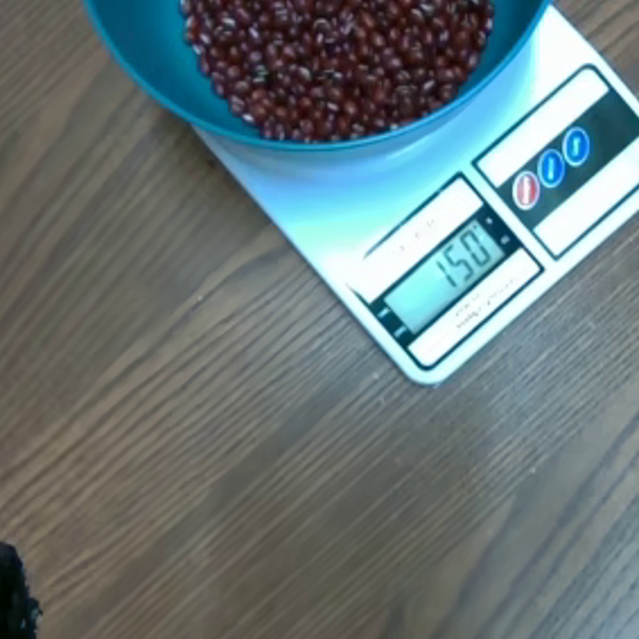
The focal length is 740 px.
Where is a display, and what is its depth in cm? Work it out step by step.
Position in the image: (468, 256)
Opposite edges: (398, 317), (490, 237)
Span in pixels = sqrt((490 - 398)^2 + (317 - 237)^2) = 122 px
Real span ≈ 5.2 cm
Distance from the camera = focal length * real span / span in pixels = 740 * 5.2 / 122 = 31.5 cm
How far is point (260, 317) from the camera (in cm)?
33.4
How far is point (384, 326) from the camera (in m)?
0.314
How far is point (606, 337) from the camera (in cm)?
32.5
